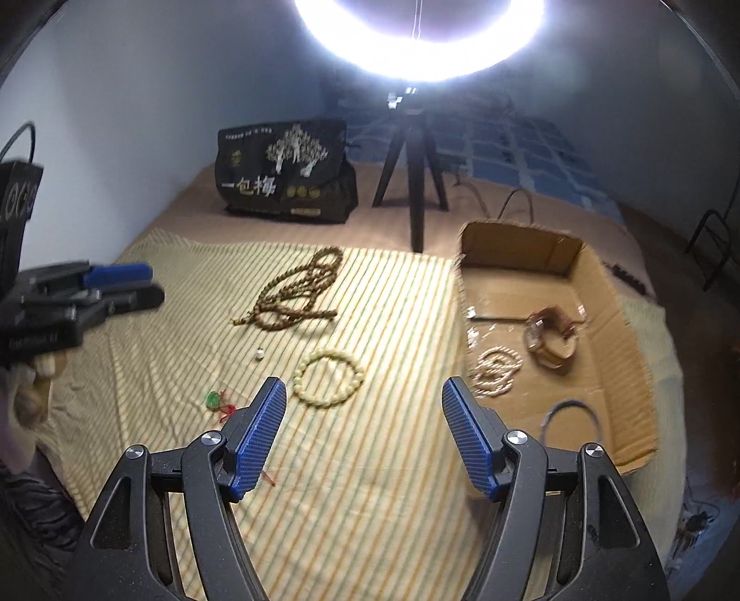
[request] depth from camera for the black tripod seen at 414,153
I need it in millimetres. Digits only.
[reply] 296
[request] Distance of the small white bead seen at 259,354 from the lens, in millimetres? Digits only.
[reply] 265
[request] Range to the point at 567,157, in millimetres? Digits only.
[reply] 650
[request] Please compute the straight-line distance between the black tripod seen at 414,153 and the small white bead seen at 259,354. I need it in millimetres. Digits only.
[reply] 281
